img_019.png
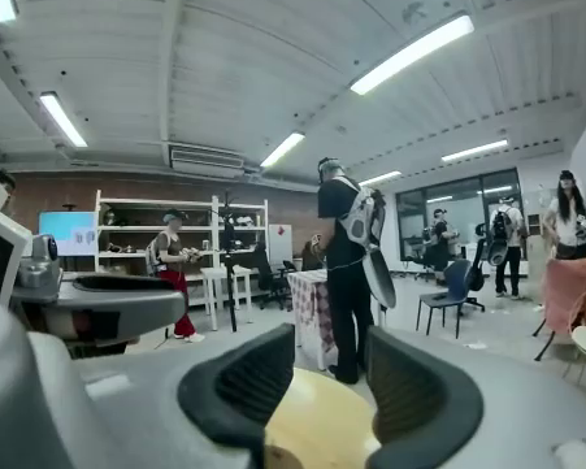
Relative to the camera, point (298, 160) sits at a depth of 4.04m.
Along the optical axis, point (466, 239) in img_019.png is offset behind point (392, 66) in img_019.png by 2.65m.
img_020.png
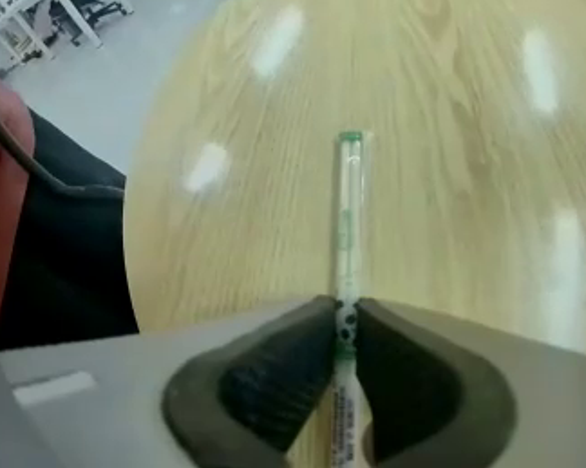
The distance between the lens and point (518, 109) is 0.11m.
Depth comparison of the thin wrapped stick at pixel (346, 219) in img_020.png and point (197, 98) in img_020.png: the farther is point (197, 98) in img_020.png.
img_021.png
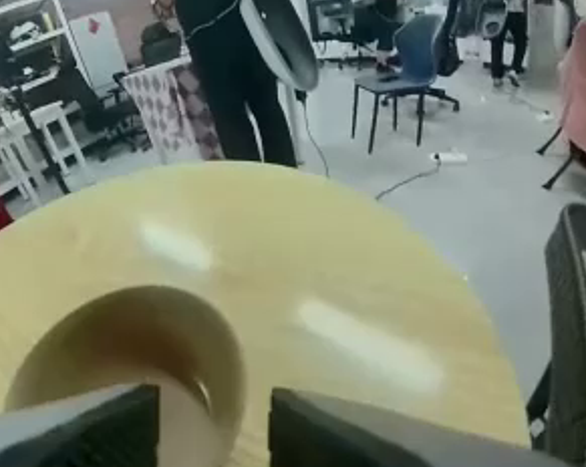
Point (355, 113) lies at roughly 2.17m from the camera.
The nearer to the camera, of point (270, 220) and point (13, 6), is point (270, 220).
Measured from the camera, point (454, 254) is 1.23m away.
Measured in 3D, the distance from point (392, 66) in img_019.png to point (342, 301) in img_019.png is 1.92m.
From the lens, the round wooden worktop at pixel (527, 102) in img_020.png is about 0.11m away.
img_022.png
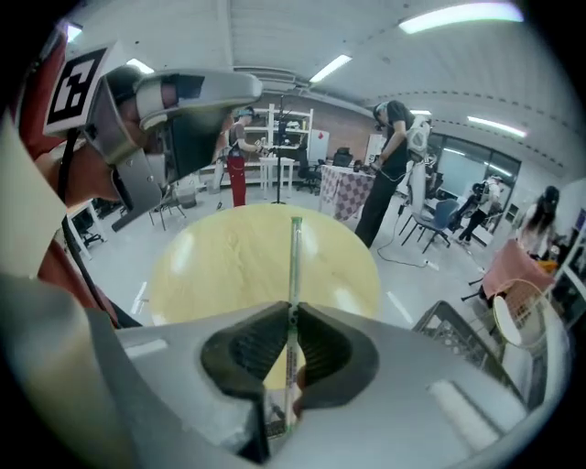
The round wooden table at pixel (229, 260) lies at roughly 0.32m from the camera.
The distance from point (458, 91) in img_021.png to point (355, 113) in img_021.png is 1.72m.
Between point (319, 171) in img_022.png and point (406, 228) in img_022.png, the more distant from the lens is point (319, 171) in img_022.png.
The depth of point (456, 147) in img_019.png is 2.75m.
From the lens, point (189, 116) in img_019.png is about 2.35m away.
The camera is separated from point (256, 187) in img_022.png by 3.37m.
